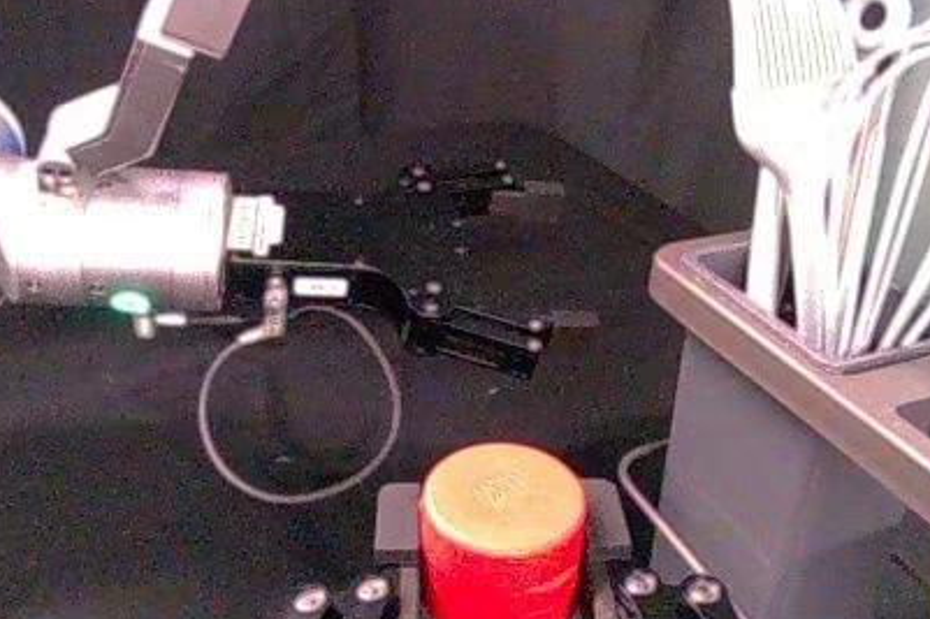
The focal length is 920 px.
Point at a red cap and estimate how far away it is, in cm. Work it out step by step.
Pixel: (504, 552)
Endpoints: (420, 548), (587, 548)
Span in the image = 587 - 420 = 167 px
Actual span ~ 2.5 cm
Distance = focal length * actual span / span in the image = 920 * 2.5 / 167 = 13.8 cm
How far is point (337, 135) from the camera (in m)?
0.846
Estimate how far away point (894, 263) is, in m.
0.235
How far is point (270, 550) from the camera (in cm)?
37.2
